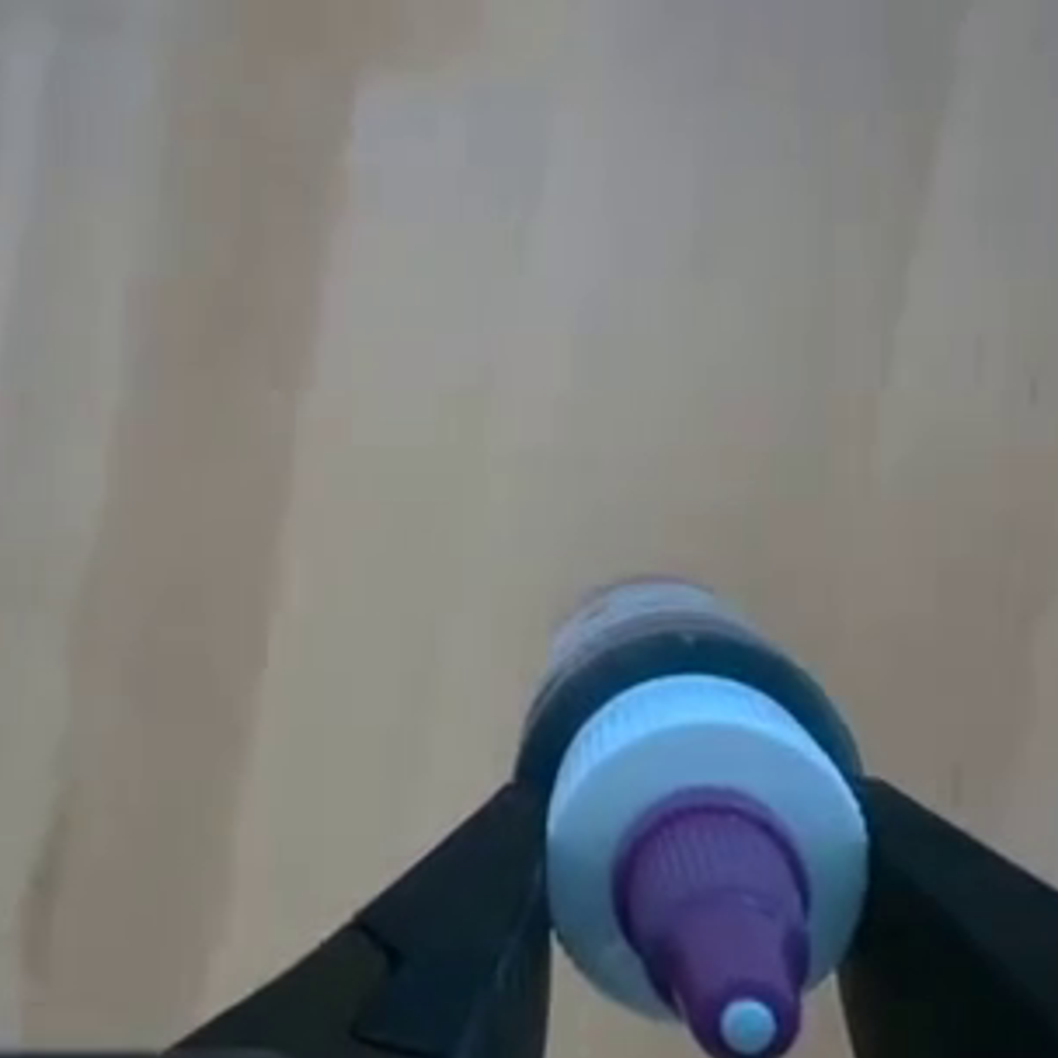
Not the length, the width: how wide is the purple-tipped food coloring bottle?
3.6 cm
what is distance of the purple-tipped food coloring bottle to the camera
8.9 cm
